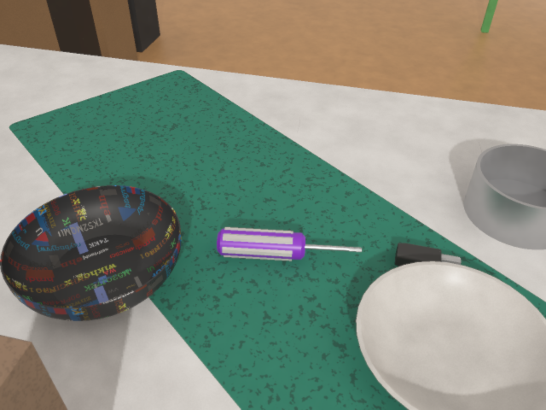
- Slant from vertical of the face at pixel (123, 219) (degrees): 52 deg
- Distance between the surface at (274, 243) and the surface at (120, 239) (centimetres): 13.0 centimetres
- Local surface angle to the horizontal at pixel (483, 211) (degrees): 90 deg
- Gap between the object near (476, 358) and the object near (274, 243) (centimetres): 3.8 centimetres
